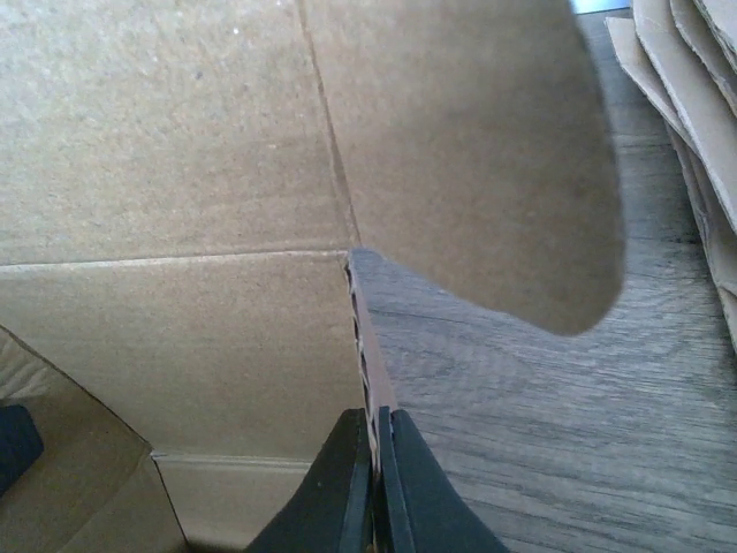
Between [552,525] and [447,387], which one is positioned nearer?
[552,525]

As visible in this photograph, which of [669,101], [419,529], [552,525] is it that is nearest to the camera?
[419,529]

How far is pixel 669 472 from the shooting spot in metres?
0.170

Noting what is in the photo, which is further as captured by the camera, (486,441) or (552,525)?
(486,441)

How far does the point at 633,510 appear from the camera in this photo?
0.545 feet

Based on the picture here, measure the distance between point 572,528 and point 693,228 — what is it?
163mm

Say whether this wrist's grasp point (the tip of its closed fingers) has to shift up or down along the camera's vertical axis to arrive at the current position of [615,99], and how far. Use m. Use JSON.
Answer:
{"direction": "up", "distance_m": 0.154}

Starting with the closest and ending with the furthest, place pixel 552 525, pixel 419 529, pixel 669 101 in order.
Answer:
pixel 419 529 < pixel 552 525 < pixel 669 101

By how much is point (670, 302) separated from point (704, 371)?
3.5 cm

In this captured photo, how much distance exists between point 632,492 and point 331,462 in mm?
156

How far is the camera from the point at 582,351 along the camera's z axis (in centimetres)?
20.6

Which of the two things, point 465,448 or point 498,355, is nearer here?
point 465,448

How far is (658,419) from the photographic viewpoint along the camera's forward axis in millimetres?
182

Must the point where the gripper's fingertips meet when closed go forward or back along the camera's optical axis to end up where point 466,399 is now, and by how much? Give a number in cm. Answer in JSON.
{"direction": "forward", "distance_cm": 11.1}

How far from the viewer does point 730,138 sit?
205 mm

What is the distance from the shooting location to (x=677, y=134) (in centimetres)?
24.2

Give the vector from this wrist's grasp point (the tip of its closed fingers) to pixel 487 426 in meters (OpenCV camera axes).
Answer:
(0.052, 0.032, 0.102)

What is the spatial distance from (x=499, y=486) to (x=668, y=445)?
6.8cm

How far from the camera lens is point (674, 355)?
195 millimetres

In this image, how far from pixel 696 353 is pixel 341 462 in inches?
7.58

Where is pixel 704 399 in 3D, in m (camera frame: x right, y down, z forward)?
(0.139, 0.050, 0.182)

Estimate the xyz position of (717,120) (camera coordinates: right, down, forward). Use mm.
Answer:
(169, -75, 214)

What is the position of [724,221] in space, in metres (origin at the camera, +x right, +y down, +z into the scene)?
(0.162, -0.025, 0.201)

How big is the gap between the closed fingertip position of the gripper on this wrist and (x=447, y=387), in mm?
123

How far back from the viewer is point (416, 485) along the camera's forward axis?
63mm

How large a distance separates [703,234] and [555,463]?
0.439 feet

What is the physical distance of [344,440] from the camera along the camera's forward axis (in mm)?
77
